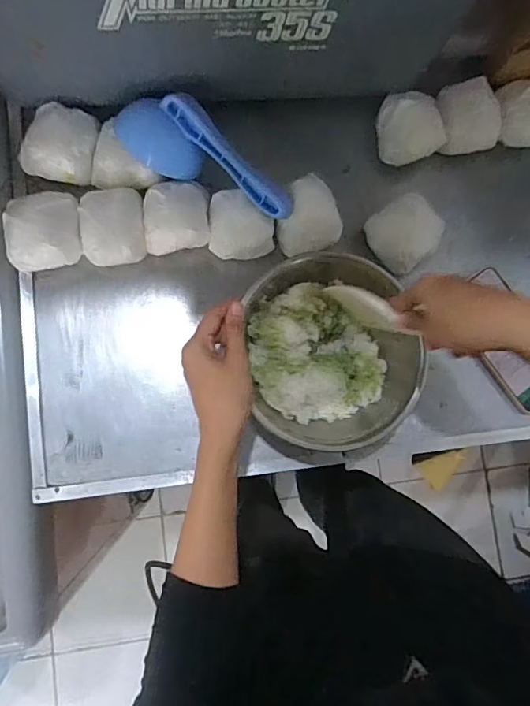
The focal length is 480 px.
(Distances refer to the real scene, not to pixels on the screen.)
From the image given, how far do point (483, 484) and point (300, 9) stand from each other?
1.302 meters

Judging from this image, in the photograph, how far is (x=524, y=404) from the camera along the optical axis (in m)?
0.550

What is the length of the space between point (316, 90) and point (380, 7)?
0.101 metres

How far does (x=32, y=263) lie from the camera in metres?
0.491

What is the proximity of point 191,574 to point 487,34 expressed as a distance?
62.1 centimetres

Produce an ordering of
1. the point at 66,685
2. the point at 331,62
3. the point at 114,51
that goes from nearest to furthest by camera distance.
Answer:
1. the point at 114,51
2. the point at 331,62
3. the point at 66,685

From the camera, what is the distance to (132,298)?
1.766 feet

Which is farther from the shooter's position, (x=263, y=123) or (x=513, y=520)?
(x=513, y=520)

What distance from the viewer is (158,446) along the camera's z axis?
20.59 inches

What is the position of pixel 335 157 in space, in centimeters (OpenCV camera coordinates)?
(8.5, -23.7, 58.3)

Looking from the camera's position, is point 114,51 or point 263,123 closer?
point 114,51

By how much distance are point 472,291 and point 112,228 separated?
34.9cm

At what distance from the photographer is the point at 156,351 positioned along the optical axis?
0.536m

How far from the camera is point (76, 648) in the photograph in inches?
49.82

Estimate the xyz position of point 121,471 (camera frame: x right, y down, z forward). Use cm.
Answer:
(-15.3, 12.6, 51.3)

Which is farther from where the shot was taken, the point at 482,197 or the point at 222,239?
the point at 482,197

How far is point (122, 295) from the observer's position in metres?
0.537

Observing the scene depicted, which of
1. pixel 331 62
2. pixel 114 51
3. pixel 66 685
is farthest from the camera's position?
pixel 66 685

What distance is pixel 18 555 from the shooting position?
1.623ft

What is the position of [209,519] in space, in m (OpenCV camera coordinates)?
(-0.046, 0.138, 0.400)

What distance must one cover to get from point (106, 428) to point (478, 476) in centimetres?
117.3

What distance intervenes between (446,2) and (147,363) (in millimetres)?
492

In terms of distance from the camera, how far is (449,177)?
0.579 metres
